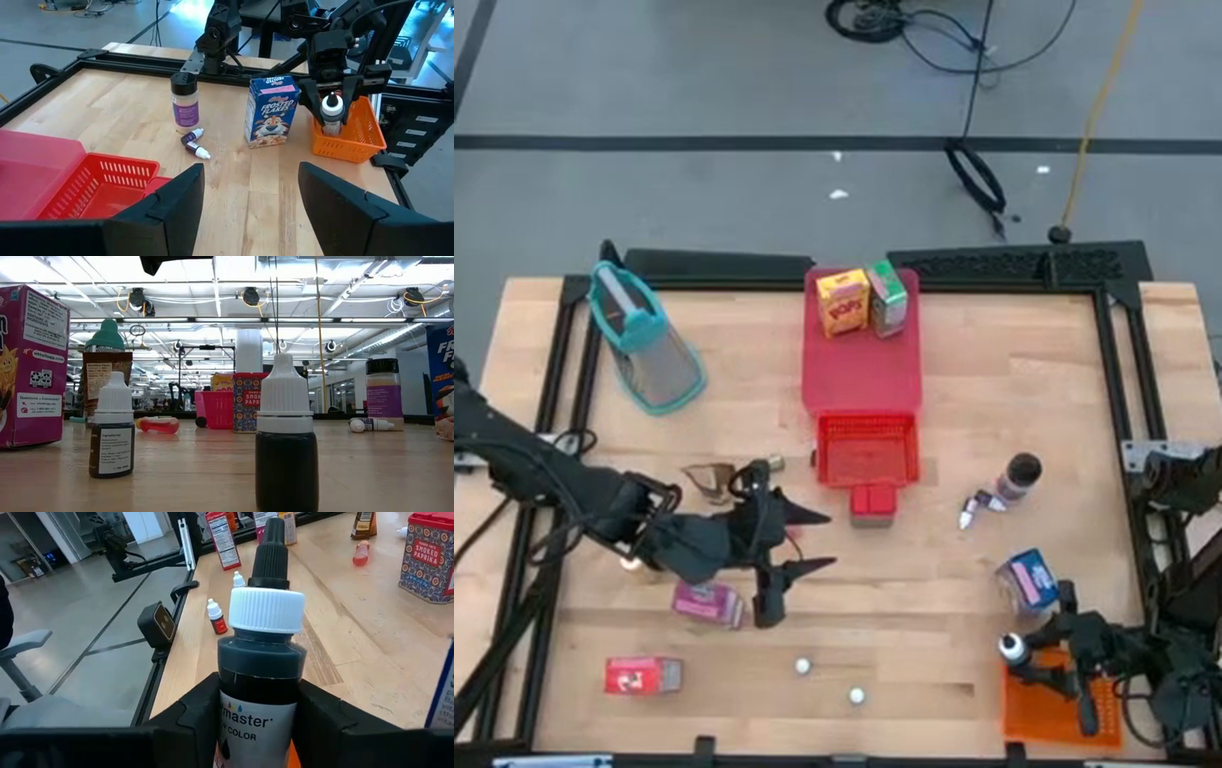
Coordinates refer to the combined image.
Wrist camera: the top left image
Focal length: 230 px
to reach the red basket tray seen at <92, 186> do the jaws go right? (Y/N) N
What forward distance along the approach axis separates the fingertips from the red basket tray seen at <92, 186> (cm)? 19.0cm
